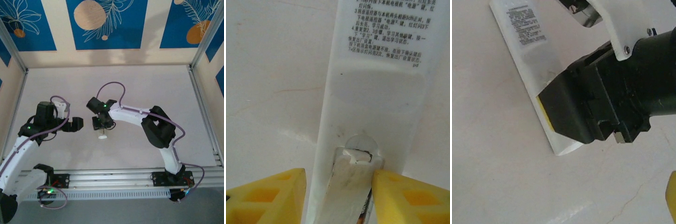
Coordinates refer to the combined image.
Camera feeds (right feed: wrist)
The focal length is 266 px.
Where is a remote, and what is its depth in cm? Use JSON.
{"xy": [523, 40], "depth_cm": 27.8}
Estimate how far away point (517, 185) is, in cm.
25.7
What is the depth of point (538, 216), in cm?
25.8
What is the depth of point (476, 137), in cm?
25.1
